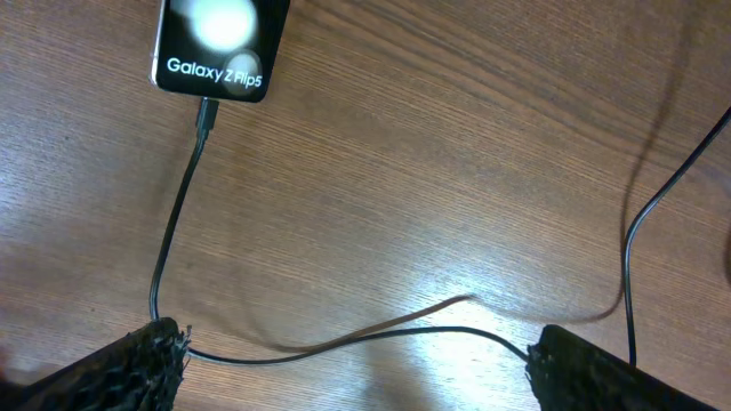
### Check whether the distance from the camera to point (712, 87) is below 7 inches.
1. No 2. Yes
1

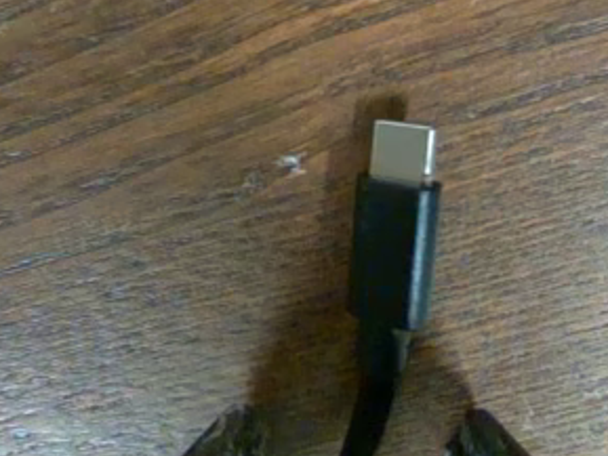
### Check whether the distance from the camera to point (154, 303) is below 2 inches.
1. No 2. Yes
1

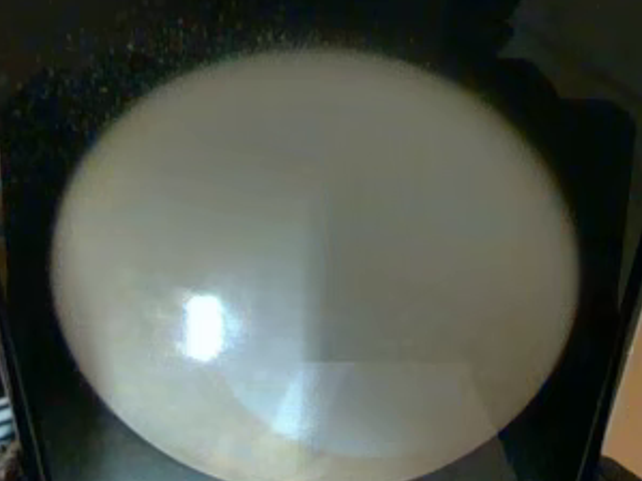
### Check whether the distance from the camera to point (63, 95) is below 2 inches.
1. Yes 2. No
2

